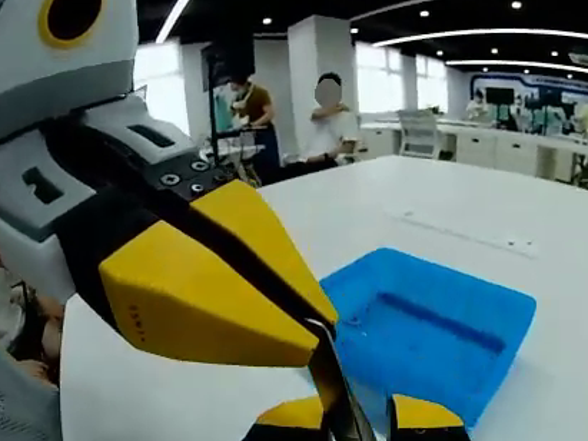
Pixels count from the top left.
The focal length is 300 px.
Question: what's the real distance the surface at (x=381, y=362) to the surface at (x=325, y=302)
A: 0.063 m B: 0.096 m C: 0.146 m
Answer: C

Question: camera to the surface at (x=325, y=302) longer than camera to the surface at (x=505, y=158)?
A: Yes B: No
Answer: B

Question: The surface at (x=116, y=201) vs the surface at (x=199, y=417): is the first one nearer the camera?
A: Yes B: No
Answer: A

Question: How far is the surface at (x=405, y=364) from me, looking through this camera?
A: 0.034 m B: 0.161 m C: 0.016 m D: 0.074 m
Answer: B

